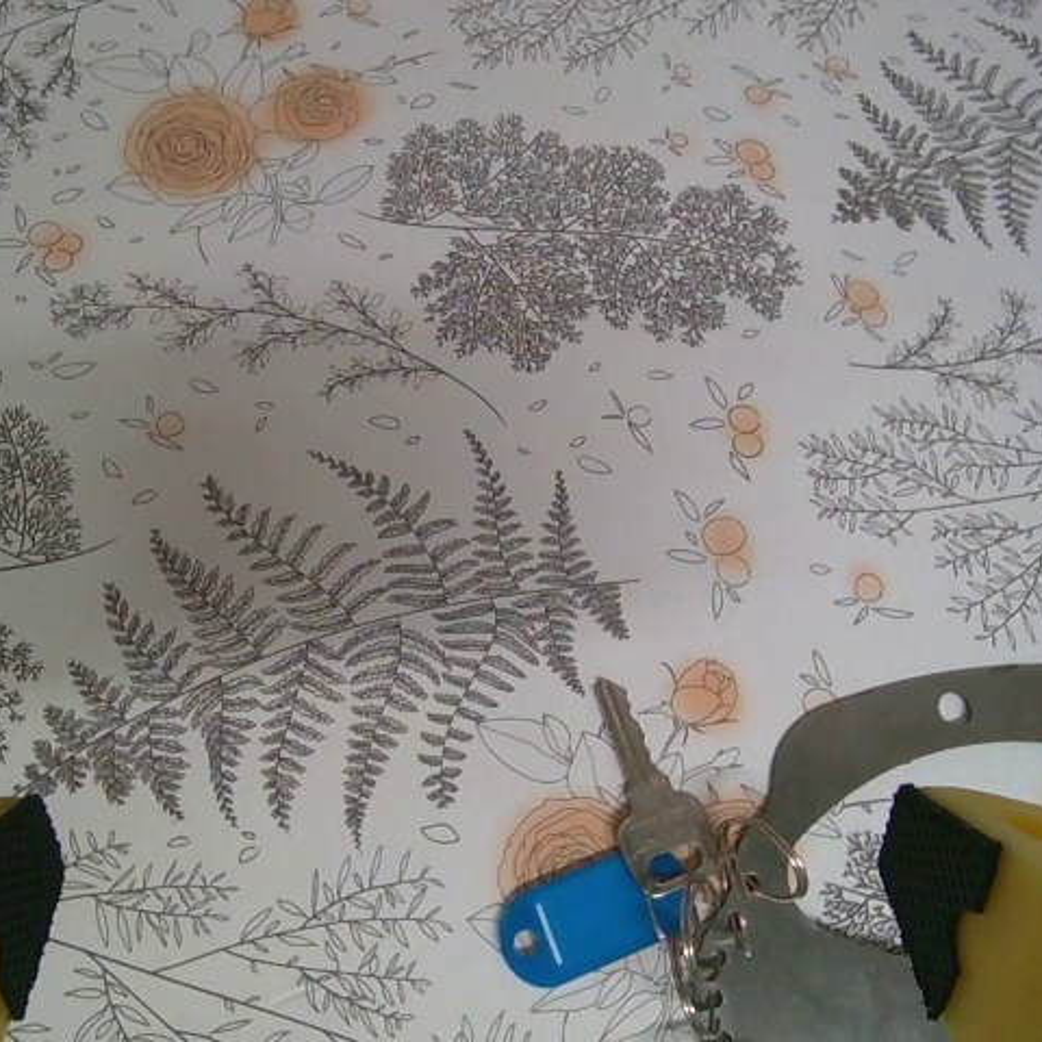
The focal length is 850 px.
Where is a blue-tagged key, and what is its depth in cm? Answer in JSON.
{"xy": [587, 923], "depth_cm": 20.3}
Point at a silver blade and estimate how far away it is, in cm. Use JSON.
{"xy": [654, 793], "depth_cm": 21.4}
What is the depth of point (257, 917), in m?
0.20
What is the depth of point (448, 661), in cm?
22.0
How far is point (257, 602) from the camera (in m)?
0.22
